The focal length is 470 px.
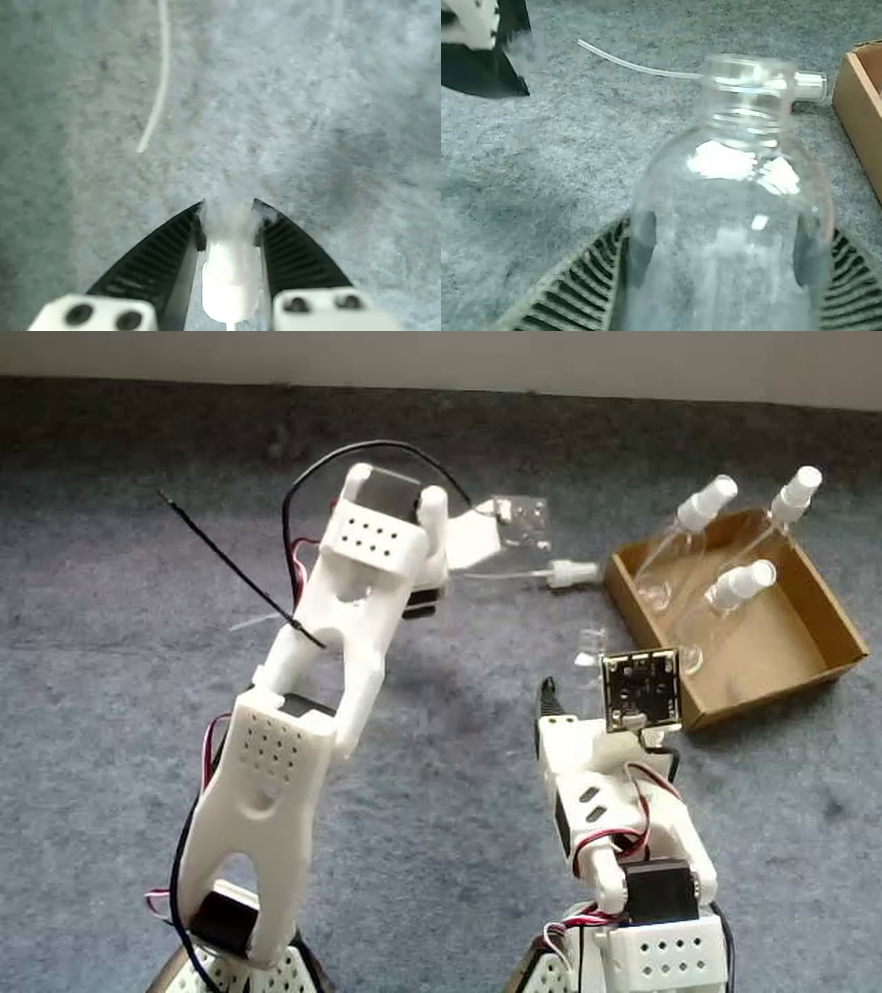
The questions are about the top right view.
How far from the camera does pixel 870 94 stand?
222mm

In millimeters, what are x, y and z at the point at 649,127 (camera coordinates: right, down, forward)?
(-7, -22, 271)

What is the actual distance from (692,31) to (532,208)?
158 millimetres

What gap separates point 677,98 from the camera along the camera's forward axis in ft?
0.927

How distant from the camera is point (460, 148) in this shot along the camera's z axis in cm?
26.9

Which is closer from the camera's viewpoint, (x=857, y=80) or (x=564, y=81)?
(x=857, y=80)

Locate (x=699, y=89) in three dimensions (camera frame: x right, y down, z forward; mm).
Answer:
(23, -47, 286)

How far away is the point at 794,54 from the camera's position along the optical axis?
0.299 meters

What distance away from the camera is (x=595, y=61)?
302mm

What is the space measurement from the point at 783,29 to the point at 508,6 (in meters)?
0.183

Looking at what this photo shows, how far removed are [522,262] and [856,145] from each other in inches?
7.13

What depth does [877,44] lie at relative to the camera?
240 millimetres

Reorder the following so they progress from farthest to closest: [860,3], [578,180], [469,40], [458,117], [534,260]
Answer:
[860,3] > [458,117] > [578,180] > [534,260] > [469,40]

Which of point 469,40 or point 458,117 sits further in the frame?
point 458,117

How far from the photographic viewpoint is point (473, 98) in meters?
0.289

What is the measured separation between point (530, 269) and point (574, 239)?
0.92 inches

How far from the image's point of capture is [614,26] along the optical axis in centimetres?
32.1

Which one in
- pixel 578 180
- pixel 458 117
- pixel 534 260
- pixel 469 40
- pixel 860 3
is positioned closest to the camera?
pixel 469 40

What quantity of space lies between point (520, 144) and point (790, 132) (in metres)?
0.153

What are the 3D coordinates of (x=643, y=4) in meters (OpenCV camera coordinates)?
(-0.013, -0.116, 0.333)

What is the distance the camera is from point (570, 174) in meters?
0.256

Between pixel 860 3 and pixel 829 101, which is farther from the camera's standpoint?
pixel 860 3

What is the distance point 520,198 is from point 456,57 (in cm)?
9.1
